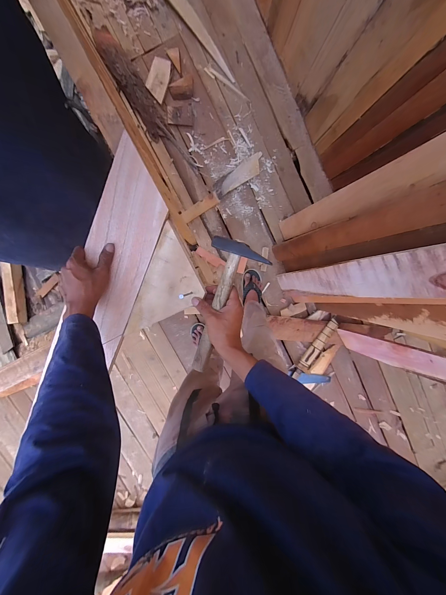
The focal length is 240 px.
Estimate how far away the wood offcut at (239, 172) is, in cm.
114.8
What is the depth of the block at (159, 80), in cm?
107.8
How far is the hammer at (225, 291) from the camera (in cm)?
43.6
